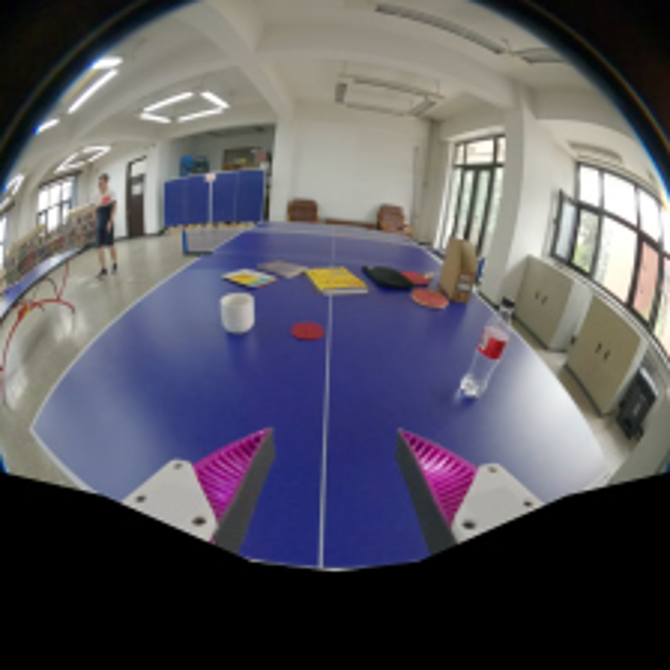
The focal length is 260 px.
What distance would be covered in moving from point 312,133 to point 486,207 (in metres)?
4.310

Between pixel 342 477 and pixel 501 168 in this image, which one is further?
pixel 501 168

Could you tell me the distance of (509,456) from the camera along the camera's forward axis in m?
0.389

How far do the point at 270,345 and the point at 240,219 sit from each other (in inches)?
251.35

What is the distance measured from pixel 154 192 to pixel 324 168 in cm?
508.2

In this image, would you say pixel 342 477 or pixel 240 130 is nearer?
pixel 342 477

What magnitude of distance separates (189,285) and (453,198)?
599.5 centimetres

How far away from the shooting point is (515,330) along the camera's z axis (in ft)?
8.900

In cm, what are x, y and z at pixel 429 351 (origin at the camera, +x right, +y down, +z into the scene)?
(26.0, 4.8, 69.3)

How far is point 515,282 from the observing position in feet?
9.353

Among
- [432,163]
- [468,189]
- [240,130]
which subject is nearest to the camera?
[468,189]

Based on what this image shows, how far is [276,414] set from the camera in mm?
461

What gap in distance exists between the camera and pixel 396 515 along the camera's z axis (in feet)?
0.999

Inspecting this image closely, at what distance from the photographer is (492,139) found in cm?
305.3

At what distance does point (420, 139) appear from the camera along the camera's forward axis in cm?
492.7

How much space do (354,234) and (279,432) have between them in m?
1.985

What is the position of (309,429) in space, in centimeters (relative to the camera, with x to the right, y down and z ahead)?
(-4.6, 16.7, 44.0)

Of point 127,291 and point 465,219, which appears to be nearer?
point 127,291

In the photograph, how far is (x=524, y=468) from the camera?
0.356 m

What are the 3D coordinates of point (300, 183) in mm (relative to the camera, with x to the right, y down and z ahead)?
(-851, -3676, 5617)

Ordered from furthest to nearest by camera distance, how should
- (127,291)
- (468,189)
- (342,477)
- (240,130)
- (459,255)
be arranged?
(240,130), (468,189), (127,291), (459,255), (342,477)

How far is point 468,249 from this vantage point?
1.010 metres
